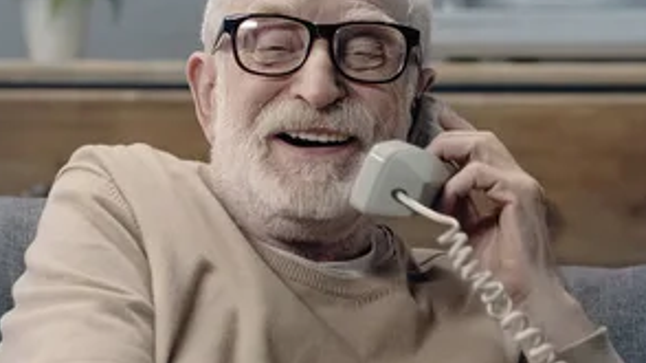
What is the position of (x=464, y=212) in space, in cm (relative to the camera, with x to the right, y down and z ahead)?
(13, 3, 169)

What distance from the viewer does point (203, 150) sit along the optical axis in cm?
261

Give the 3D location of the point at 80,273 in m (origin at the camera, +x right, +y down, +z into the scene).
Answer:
(-0.21, 0.08, 1.55)

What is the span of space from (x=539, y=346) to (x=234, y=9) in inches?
17.2

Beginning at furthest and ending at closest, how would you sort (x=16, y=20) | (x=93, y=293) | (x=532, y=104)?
(x=16, y=20) → (x=532, y=104) → (x=93, y=293)

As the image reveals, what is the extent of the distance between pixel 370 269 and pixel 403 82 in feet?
0.60

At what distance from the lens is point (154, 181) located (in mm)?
1706

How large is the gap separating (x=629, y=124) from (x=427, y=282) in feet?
3.04

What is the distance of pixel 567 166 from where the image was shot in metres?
2.62

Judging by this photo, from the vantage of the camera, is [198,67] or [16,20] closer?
[198,67]

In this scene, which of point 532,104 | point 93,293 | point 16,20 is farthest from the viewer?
point 16,20

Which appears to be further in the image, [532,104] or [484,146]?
[532,104]

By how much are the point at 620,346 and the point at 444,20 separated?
96cm

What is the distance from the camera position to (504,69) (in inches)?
104

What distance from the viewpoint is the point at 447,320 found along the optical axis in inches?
68.1

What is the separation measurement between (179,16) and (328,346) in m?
1.61

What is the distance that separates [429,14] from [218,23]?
22 cm

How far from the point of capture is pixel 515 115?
262 cm

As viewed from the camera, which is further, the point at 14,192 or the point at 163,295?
the point at 14,192

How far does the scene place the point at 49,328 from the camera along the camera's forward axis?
4.91 ft

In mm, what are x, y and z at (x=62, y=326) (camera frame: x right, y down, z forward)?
(-214, 120, 1495)

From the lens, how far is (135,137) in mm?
2632

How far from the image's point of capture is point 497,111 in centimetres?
262
